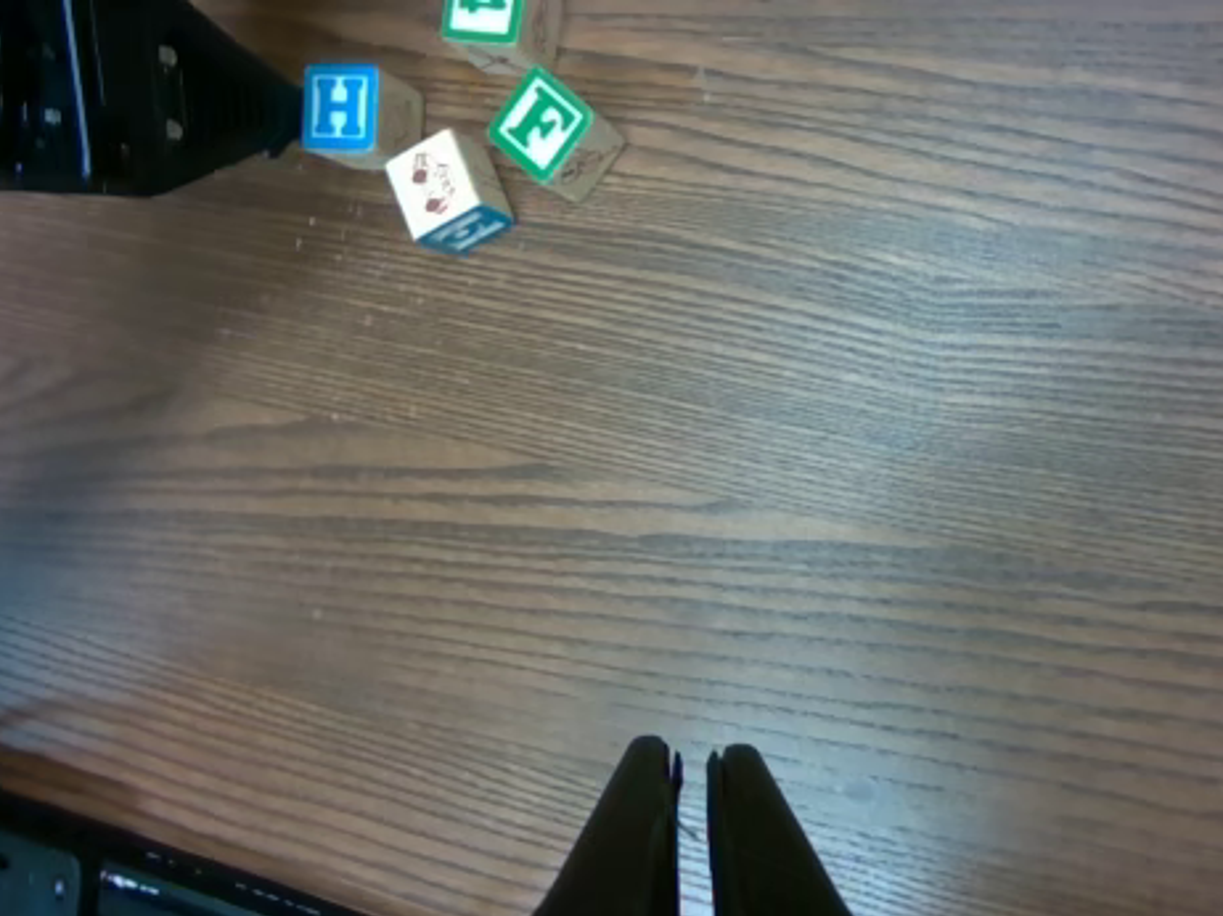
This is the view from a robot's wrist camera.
Question: With the gripper opened to 5.4 centimetres, will the blue-faced cube seen at (x=361, y=104) fit between the fingers? Answer yes or no.
Answer: Yes

Question: distance the blue-faced cube seen at (x=361, y=104) and the green-framed picture cube seen at (x=549, y=131)
Measure in cm.
Answer: Around 6.9 centimetres

Question: Camera-to-green-framed picture cube seen at (x=549, y=131) range, in cm?
Answer: Around 29.1 centimetres

Question: gripper aperture needed for the green-framed picture cube seen at (x=549, y=131), in cm?
Answer: Around 4.0 centimetres

Question: What is the distance between the camera and the blue-faced cube seen at (x=361, y=104), in cm?
Answer: Around 29.9 centimetres

